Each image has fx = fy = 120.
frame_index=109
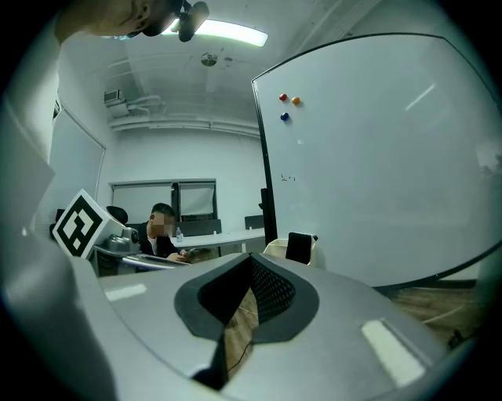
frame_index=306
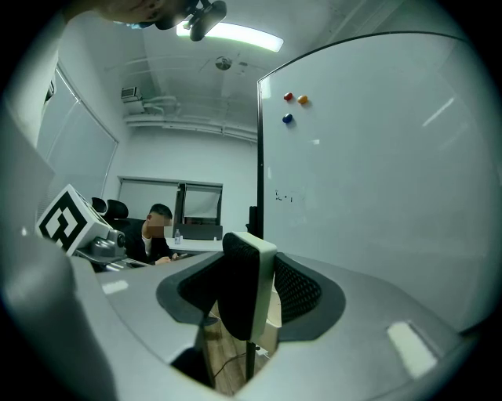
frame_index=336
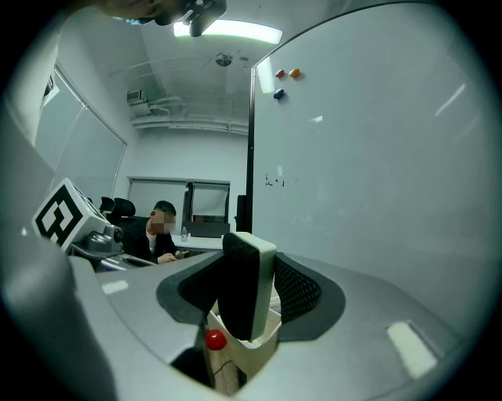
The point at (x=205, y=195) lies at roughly 2.2 m from the camera.
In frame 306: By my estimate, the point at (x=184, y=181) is 2.0 m from the camera.
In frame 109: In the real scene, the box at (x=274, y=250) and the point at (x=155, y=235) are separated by 1.0 m, point to point.
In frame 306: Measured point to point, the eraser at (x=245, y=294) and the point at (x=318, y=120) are 0.3 m apart.
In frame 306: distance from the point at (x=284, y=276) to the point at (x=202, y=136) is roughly 2.7 m
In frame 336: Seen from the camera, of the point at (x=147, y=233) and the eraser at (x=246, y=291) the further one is the point at (x=147, y=233).
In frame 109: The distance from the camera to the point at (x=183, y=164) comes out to 2.0 m.
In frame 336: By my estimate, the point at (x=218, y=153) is 2.2 m from the camera.
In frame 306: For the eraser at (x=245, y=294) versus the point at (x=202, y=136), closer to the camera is the eraser at (x=245, y=294).
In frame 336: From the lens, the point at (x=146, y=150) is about 1.9 m away.
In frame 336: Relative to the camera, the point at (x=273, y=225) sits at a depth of 0.2 m.
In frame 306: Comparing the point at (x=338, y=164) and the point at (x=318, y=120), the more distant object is the point at (x=318, y=120).
